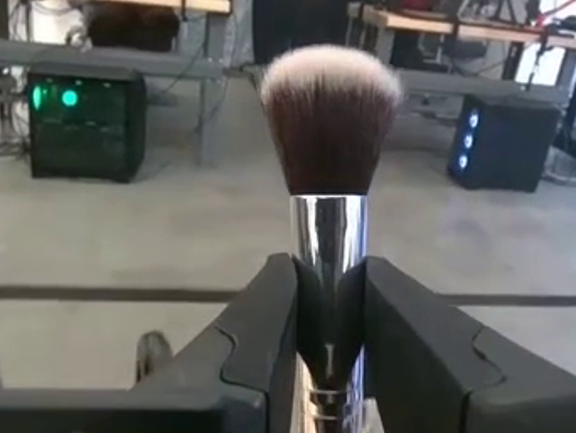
[request] how far the makeup brush @ 329,91 from gripper fingers
Roughly is fine.
[reply] about 4 centimeters
